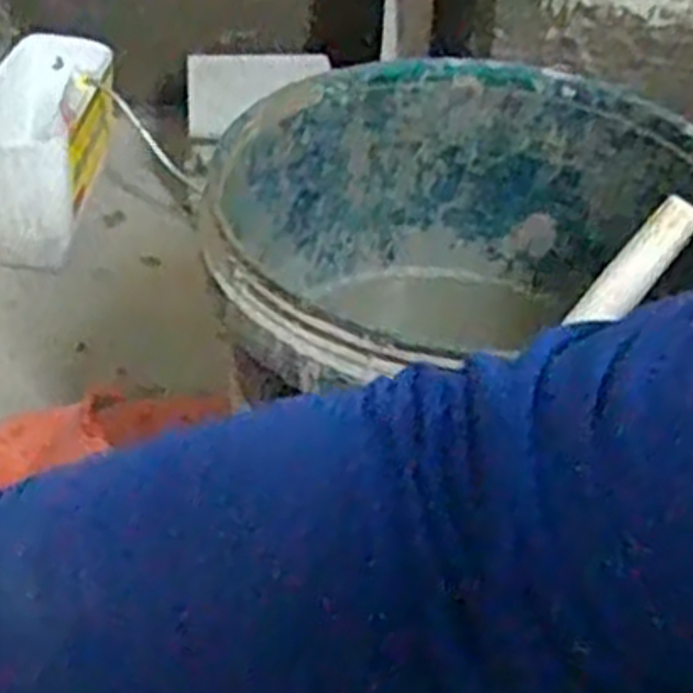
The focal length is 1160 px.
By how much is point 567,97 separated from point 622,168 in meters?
0.063

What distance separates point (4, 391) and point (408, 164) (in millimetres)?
422

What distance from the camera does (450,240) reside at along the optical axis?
85.8cm

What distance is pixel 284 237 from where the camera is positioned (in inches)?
31.56

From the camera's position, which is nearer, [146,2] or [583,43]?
[583,43]

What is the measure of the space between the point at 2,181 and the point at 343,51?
0.422 meters

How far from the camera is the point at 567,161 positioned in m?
0.801

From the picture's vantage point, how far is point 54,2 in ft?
4.068

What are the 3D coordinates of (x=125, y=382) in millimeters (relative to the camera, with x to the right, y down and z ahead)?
(-195, 32, 1019)

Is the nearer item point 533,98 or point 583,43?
point 533,98

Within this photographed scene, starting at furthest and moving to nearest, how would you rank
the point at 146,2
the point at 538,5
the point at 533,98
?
1. the point at 146,2
2. the point at 538,5
3. the point at 533,98

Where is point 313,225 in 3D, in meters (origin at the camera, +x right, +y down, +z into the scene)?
(-0.023, -0.085, 0.812)

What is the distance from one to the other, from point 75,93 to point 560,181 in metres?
0.530

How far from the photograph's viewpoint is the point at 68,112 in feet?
3.659

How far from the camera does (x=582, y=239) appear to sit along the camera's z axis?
0.835 m

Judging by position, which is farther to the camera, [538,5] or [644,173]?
[538,5]

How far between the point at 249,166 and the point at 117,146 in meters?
0.543

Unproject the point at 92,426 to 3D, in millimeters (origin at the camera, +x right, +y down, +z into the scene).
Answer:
(-187, 59, 844)

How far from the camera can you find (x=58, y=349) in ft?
3.402

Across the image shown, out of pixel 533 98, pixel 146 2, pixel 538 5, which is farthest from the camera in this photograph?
pixel 146 2

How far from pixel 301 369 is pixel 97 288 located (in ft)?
1.781

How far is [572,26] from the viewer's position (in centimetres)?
91.3

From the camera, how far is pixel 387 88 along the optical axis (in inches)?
30.61
